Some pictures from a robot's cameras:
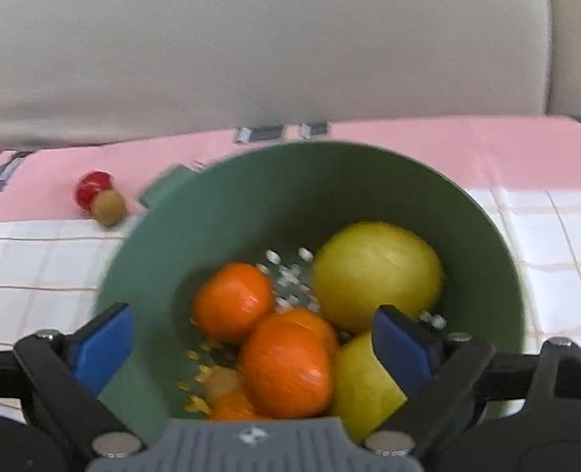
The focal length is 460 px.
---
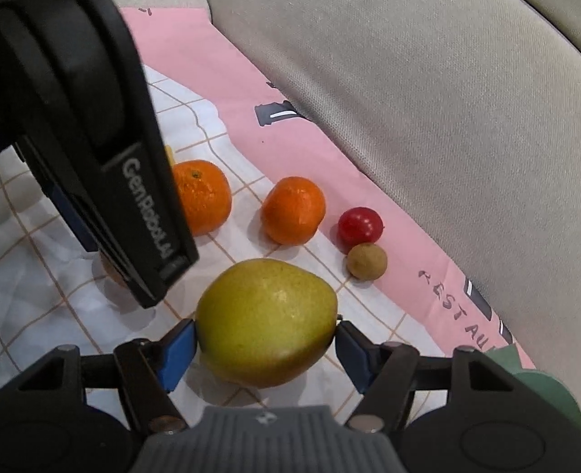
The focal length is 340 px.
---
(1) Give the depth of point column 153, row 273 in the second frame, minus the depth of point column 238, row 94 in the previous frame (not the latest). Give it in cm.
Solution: -32.3 centimetres
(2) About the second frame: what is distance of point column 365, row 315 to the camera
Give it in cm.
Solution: about 21.8 centimetres
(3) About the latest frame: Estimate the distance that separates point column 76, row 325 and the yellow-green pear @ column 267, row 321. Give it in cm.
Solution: about 10.2 centimetres
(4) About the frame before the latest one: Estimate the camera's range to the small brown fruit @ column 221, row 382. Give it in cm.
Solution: about 23.0 centimetres
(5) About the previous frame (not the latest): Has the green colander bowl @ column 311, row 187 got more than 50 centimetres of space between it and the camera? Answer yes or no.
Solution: no
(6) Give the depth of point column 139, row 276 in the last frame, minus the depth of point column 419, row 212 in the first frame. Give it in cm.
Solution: -15.3 centimetres
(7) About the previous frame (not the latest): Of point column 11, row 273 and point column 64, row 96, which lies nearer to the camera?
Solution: point column 11, row 273
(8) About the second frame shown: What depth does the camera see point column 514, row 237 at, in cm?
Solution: about 28.0 centimetres
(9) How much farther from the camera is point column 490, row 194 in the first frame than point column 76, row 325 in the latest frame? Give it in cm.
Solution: 16.4 centimetres
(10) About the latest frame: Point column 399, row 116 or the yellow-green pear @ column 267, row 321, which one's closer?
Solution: the yellow-green pear @ column 267, row 321
